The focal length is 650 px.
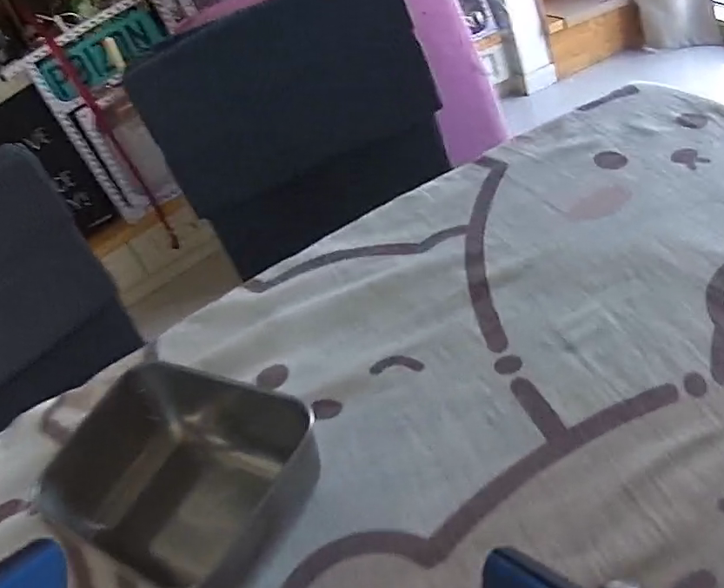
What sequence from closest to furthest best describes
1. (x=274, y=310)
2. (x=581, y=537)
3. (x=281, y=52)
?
(x=581, y=537) → (x=274, y=310) → (x=281, y=52)

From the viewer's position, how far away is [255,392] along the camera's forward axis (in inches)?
11.45

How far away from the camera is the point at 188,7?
1.583 metres

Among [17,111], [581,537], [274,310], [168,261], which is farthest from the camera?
[168,261]

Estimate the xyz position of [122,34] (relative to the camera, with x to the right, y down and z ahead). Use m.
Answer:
(-0.617, -0.730, 1.574)

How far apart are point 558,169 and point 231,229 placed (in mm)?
568

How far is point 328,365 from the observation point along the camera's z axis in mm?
357

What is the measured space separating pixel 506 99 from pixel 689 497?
219.2 cm

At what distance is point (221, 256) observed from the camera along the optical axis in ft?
6.496

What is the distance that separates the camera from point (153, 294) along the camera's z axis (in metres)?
1.945

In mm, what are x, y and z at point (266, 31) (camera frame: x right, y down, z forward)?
(-110, -334, 763)

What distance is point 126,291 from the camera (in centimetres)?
190.2

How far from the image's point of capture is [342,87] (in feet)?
2.753

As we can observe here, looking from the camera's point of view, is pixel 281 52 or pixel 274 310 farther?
pixel 281 52

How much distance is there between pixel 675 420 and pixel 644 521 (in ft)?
0.174

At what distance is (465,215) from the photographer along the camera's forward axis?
423 millimetres

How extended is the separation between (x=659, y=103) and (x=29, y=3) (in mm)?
1843

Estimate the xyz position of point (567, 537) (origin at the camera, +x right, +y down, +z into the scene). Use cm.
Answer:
(8.5, 9.4, 23.8)

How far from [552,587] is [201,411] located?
26.3cm

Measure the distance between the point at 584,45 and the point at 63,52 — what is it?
179.4 cm

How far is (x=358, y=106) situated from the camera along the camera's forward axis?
860 millimetres

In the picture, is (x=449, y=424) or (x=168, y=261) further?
(x=168, y=261)

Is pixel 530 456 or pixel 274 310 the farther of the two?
pixel 274 310
